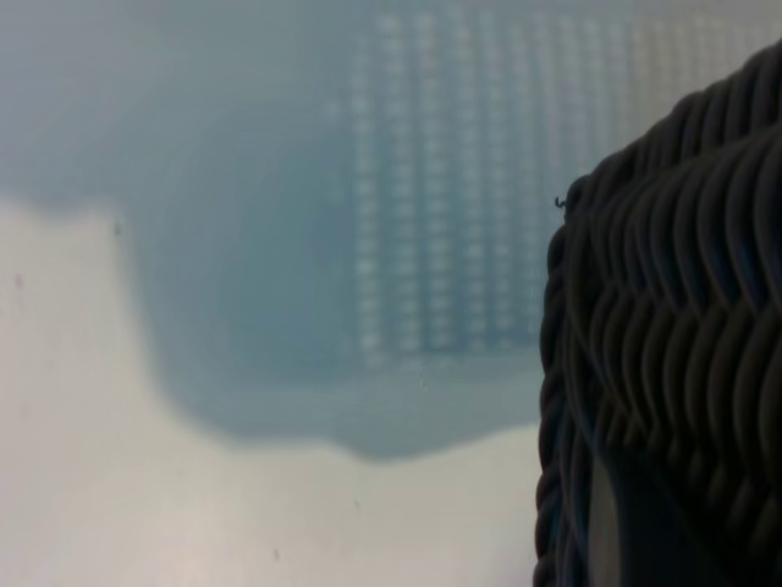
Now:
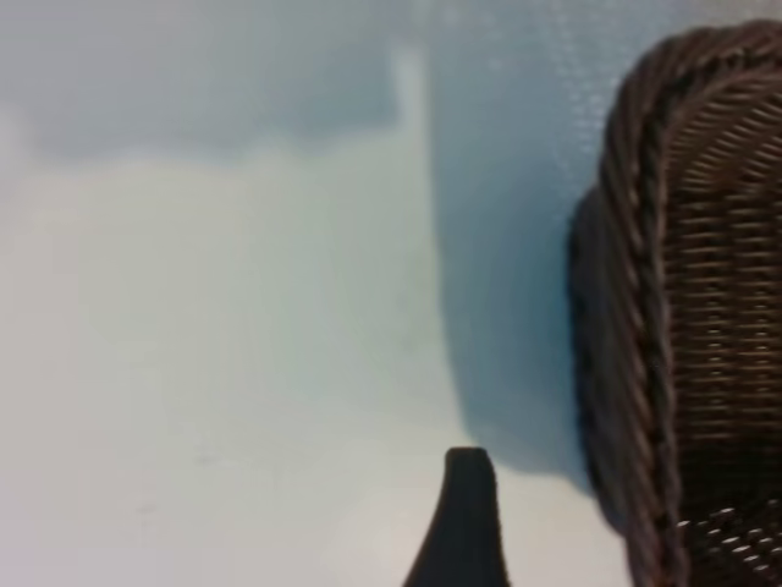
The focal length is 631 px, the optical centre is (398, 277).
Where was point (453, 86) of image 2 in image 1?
out of view
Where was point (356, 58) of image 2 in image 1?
out of view
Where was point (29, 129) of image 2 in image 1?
out of view
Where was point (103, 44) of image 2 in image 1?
out of view
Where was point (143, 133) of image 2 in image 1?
out of view
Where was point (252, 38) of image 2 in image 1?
out of view
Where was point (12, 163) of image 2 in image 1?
out of view
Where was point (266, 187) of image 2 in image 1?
out of view
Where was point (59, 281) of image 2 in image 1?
out of view
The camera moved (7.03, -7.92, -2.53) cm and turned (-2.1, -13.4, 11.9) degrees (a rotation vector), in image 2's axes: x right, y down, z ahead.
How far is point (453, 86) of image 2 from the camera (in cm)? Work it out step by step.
Match in image 1: out of view, so can't triangulate
Estimated depth: about 17.4 cm
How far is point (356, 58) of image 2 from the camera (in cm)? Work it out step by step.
Match in image 1: out of view, so can't triangulate
Estimated depth: about 16.6 cm
